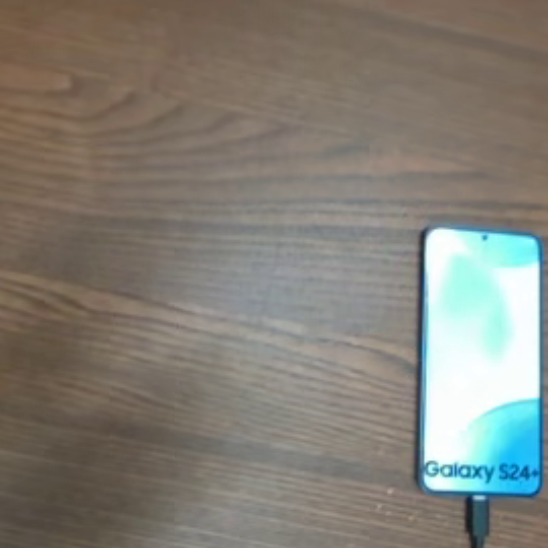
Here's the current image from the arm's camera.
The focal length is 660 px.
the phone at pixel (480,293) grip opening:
8 cm
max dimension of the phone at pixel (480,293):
16 cm
